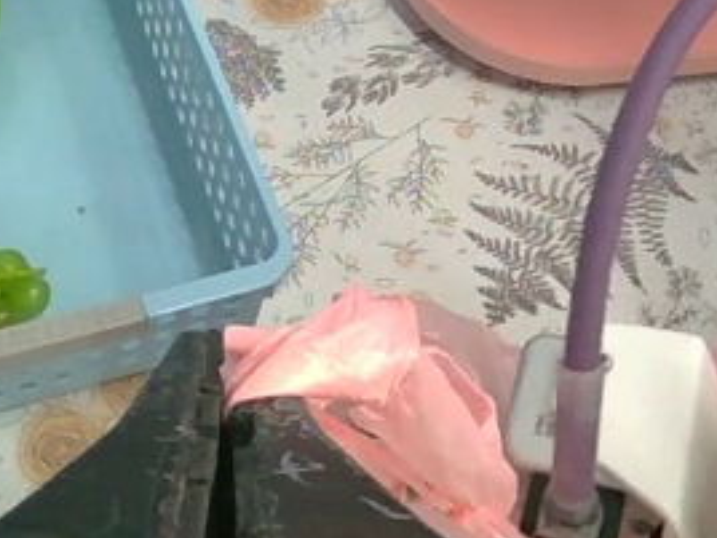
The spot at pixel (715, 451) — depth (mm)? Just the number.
301
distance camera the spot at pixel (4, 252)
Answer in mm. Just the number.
483
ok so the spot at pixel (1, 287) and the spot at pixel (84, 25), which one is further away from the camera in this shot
spot at pixel (84, 25)
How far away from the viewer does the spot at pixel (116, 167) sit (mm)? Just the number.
561
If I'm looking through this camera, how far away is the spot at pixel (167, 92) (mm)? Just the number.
566
